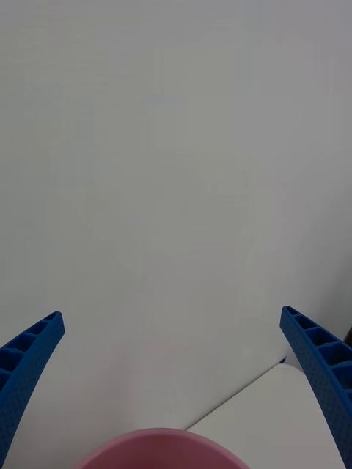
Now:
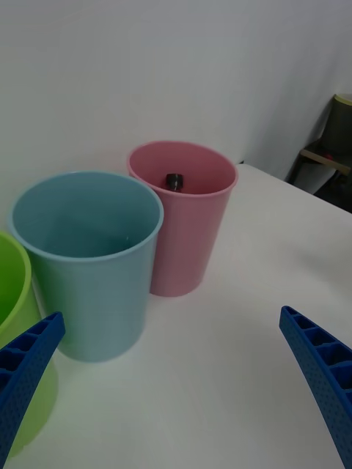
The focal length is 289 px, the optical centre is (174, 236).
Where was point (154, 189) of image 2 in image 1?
out of view
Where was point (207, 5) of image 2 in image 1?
[257, 180]
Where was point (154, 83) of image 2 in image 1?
[159, 284]
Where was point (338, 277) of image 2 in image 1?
out of view
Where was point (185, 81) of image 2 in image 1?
[212, 275]
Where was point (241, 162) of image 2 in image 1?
[282, 360]
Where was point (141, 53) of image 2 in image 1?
[140, 243]
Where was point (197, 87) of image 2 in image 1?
[231, 281]
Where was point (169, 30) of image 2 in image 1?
[194, 211]
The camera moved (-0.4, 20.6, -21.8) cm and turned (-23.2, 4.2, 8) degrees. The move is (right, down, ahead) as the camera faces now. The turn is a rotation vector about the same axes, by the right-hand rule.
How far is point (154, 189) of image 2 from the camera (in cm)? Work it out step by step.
Same point in image 1: out of view, so can't triangulate
Depth ≈ 38.4 cm
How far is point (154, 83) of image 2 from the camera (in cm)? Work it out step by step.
Same point in image 1: (159, 284)
Lens distortion: small
With the camera's turn undone = (159, 284) rotated by (23.2, -4.2, -8) degrees = (136, 169)
Disparity in y = 169 − 83 = 86 px
Pixels from centre = 169 − 236 = -67 px
Depth = (focal length × move down − pixels from centre × move ahead) / disparity = (289 × 20.6 − (-67) × (-21.8)) / 86 = (5953.4 − 1460.6) / 86 = 4492.8 / 86 = 52.2 cm
